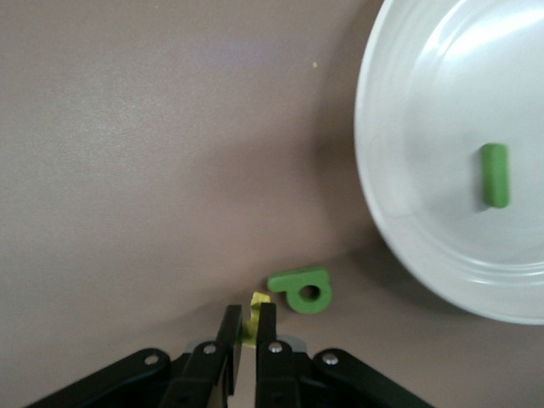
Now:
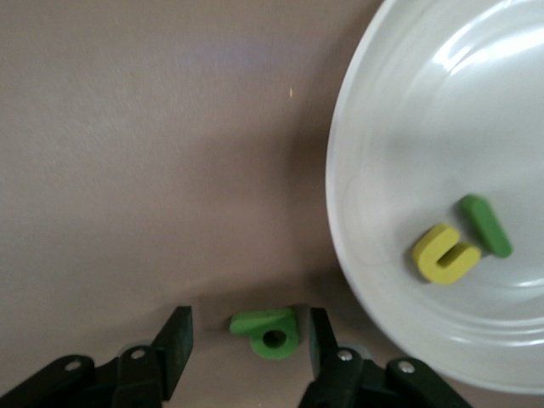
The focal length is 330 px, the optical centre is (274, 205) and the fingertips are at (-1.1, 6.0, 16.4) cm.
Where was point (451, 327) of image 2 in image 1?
[469, 272]
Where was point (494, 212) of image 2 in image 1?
[507, 159]
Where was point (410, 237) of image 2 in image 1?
[430, 196]
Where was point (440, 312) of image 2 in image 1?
[458, 259]
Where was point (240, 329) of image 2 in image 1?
[277, 286]
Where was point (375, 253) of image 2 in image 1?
[401, 209]
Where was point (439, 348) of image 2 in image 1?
[460, 288]
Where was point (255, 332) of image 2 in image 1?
[291, 288]
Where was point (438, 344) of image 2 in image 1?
[459, 285]
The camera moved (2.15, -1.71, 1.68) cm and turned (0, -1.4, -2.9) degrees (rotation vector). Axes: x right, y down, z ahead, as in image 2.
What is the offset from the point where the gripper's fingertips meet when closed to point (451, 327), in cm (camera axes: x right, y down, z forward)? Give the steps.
Same point in image 1: (469, 272)
Lens distortion: small
Corrected for the turn = (469, 272) rotated by (0, 1.4, 2.9) degrees = (476, 283)
Parallax in y = 283 - 327 = -44 px
Pixels from centre = 283 - 205 = 78 px
Depth = (focal length * move down - pixels from centre * move ahead) / parallax = (330 * (-1.71) - 78 * 1.68) / (-44) = (-564.3 - 131.04) / (-44) = -695.34 / (-44) = 15.8 cm
Right of the camera = (x - centre x) * depth / focal length = (451 - 274) * 15.8 / 330 = 8.5 cm
Down from the camera = (y - centre y) * depth / focal length = (327 - 205) * 15.8 / 330 = 5.8 cm
From the fingertips = (right, down, depth) - fingertips = (8.5, 5.8, 15.8) - (-1.1, 6.0, 16.4) = (9.6, -0.2, -0.6) cm
Between the fingers? no
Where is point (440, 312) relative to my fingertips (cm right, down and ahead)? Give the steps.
Same point in image 1: (458, 259)
Lens distortion: small
Corrected for the turn = (458, 259) rotated by (0, 1.4, 2.9) degrees = (466, 269)
Parallax in y = 269 - 312 = -43 px
Pixels from centre = 269 - 205 = 64 px
Depth = (focal length * move down - pixels from centre * move ahead) / parallax = (330 * (-1.71) - 64 * 1.68) / (-43) = (-564.3 - 107.52) / (-43) = -671.82 / (-43) = 15.6 cm
Right of the camera ≈ 8.0 cm
Down from the camera ≈ 5.1 cm
From the fingertips = (right, down, depth) - fingertips = (8.0, 5.1, 15.6) - (-1.1, 6.0, 16.4) = (9.1, -0.9, -0.8) cm
Between the fingers? no
